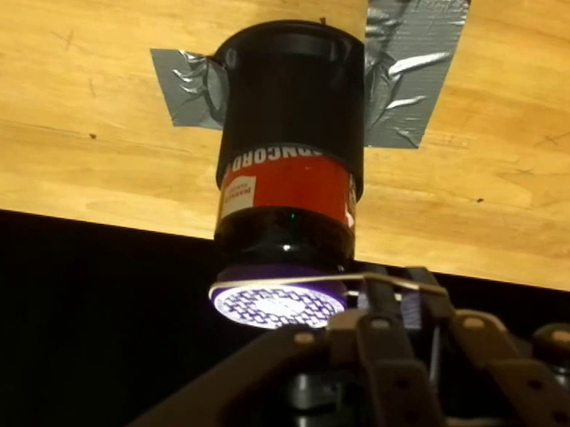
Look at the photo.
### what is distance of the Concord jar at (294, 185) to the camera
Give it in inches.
approximately 10.0 inches

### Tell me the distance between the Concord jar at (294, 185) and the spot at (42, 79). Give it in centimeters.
approximately 19.0 centimeters

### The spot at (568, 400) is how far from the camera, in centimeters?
approximately 9.0 centimeters

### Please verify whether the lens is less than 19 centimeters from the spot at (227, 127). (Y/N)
N

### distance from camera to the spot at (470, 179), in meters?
approximately 0.402 meters

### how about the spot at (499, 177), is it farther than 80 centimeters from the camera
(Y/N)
N

